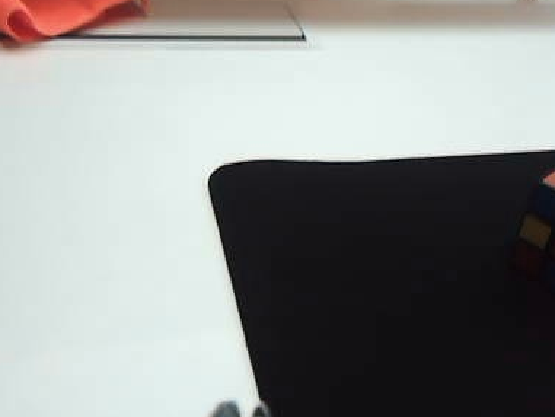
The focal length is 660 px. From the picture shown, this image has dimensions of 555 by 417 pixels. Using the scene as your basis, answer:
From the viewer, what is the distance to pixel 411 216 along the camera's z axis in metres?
0.40

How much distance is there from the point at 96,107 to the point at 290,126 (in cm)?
14.0

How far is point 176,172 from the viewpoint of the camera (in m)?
0.42

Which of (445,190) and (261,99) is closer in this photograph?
(445,190)

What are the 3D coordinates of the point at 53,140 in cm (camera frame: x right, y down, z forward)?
(-14.7, -4.5, 44.2)

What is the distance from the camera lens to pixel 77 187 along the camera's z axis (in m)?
0.40

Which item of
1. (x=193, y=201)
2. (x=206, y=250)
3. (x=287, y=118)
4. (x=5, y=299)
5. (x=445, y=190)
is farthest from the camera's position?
(x=287, y=118)

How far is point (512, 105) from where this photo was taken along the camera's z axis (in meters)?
0.54

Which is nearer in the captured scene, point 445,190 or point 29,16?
point 445,190

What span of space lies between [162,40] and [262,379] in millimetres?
379

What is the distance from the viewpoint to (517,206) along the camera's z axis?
418 millimetres

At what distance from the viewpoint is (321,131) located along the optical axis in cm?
48.0

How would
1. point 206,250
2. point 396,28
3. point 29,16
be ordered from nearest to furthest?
1. point 206,250
2. point 29,16
3. point 396,28

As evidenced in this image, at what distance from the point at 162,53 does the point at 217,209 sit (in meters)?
0.23

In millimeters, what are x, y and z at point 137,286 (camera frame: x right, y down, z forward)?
(-70, 39, 341)

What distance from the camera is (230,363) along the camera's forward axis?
1.007ft

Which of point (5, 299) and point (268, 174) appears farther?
point (268, 174)

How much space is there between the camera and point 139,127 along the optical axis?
0.46 meters

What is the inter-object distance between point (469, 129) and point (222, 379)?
0.983 feet

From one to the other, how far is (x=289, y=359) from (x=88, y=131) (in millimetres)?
232

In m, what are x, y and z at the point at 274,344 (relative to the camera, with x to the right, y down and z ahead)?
(-0.001, 0.063, 0.314)

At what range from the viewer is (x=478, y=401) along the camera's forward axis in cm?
29.6

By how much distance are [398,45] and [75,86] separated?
0.30 m
